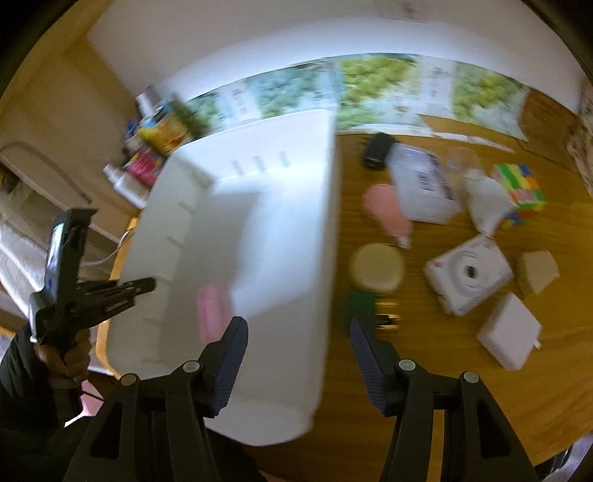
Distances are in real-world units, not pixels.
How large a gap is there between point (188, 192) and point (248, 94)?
0.23 meters

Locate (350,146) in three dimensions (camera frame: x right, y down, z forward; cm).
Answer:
(7.2, -16.9, 29.8)

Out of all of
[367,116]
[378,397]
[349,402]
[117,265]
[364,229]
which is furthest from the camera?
[117,265]

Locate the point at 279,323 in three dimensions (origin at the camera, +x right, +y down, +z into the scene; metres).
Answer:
(-0.022, 0.063, 0.233)

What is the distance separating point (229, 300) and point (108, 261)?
429 millimetres

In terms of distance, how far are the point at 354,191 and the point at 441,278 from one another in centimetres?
14.8

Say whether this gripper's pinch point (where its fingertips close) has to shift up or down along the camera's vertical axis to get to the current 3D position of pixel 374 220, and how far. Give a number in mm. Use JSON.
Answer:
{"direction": "up", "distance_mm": 83}

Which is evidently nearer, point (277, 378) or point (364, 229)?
point (277, 378)

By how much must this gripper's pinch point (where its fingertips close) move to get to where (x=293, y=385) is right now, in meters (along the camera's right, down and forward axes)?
(-0.008, 0.086, 0.075)

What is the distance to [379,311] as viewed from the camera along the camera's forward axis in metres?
0.18

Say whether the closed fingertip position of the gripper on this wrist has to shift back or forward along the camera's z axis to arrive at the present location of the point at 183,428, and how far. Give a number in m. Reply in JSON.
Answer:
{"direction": "back", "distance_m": 0.085}

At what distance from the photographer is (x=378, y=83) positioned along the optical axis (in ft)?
0.94

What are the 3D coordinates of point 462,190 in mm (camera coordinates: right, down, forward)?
(182, -81, 201)

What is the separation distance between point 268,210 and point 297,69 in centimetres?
26.2

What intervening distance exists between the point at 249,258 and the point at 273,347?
0.11 metres

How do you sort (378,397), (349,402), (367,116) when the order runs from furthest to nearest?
1. (367,116)
2. (349,402)
3. (378,397)

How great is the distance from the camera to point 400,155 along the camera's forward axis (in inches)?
8.45

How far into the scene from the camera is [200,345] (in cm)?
24.8

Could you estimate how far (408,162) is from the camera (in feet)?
0.68

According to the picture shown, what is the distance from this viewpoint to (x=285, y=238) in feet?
0.88

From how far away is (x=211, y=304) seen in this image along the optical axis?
259mm

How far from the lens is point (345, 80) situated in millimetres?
294

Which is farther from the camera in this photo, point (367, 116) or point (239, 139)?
point (367, 116)

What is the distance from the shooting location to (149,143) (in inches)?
14.17

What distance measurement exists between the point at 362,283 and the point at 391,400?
0.15 meters

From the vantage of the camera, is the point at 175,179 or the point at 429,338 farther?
the point at 175,179

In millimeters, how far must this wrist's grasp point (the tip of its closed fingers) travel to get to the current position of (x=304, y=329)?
98
